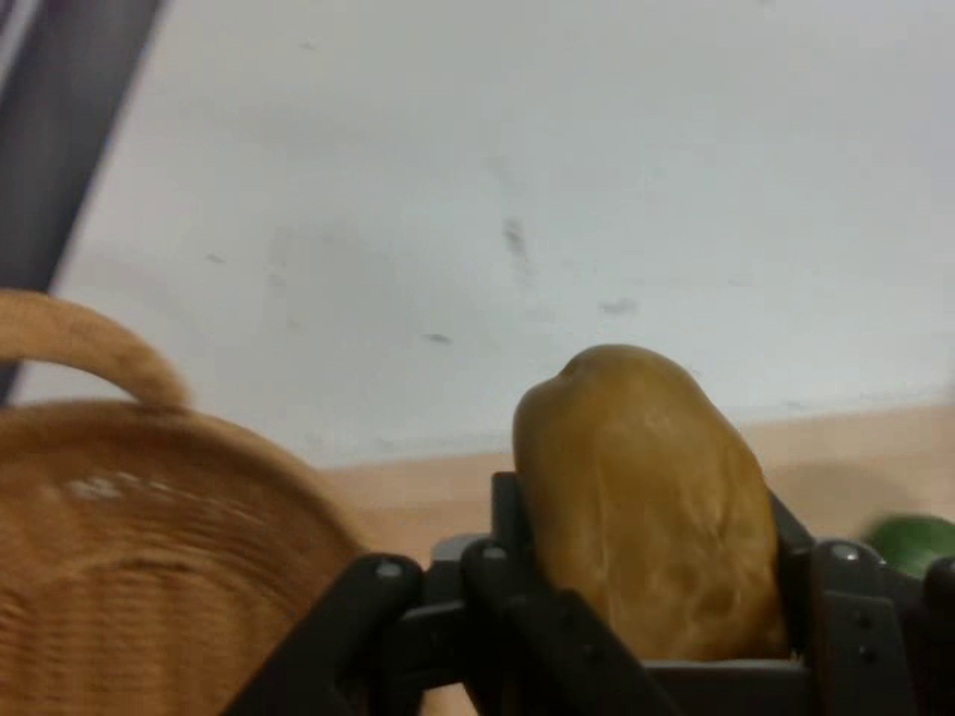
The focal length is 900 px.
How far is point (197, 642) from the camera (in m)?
0.348
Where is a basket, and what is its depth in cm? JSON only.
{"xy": [170, 540], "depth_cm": 35.1}
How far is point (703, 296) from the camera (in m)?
0.410
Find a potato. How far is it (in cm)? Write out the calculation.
Position in the image: (645, 491)
Opposite edges: (530, 519), (769, 493)
Size in pixels = √((769 − 530)² + (519 − 493)²) = 240 px
Actual size ≈ 4.1 cm
Distance = focal length × actual size ÷ size in pixels = 900 × 4.1 ÷ 240 = 15.4 cm
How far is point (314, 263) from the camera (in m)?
0.423
